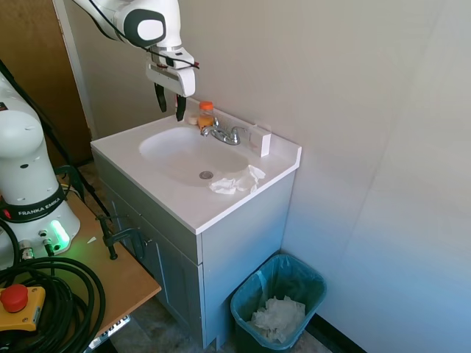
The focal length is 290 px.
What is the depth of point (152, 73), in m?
0.88
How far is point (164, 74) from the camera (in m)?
0.84
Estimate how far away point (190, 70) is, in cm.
80.0
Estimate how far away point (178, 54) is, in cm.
78.4
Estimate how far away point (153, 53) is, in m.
0.79
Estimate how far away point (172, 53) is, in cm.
78.1
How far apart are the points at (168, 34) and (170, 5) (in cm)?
6.8
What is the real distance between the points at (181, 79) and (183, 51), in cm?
8.1
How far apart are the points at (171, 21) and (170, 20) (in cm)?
0.5
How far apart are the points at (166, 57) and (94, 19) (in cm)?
19.4
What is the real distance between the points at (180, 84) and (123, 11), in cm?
21.4
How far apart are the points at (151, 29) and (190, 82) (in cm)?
16.2
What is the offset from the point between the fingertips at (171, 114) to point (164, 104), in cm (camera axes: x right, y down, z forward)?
-2.6, -3.4, 1.0
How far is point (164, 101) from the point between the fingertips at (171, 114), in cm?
5.1
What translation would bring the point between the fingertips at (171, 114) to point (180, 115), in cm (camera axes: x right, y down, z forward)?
3.5, 1.2, -3.6
